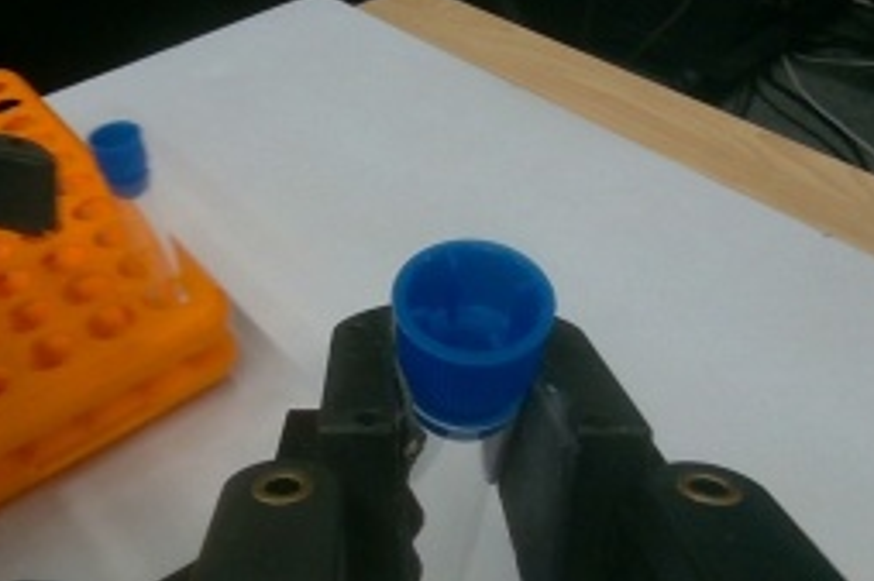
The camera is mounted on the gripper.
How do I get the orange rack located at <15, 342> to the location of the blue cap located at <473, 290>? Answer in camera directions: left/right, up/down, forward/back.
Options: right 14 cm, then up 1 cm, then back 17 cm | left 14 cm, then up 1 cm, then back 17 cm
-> right 14 cm, then up 1 cm, then back 17 cm
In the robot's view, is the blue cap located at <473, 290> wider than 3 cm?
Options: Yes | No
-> No
